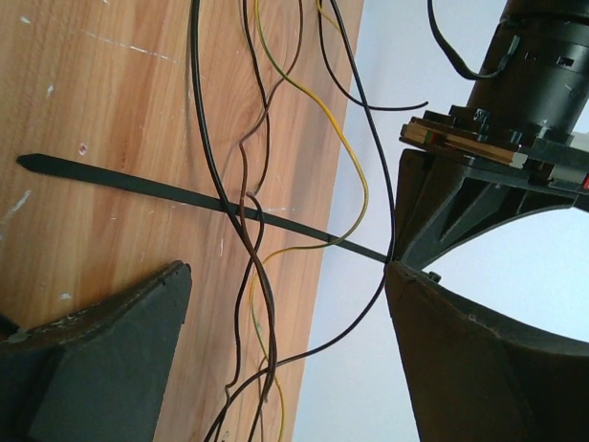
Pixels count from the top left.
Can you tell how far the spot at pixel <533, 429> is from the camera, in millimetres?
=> 64 mm
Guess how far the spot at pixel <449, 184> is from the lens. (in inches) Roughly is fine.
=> 8 in
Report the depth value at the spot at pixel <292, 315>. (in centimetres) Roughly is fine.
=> 39 cm
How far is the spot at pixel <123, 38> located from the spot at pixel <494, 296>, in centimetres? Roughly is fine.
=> 53 cm
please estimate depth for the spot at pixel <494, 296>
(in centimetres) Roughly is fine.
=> 50 cm
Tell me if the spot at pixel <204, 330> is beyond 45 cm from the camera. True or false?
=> false
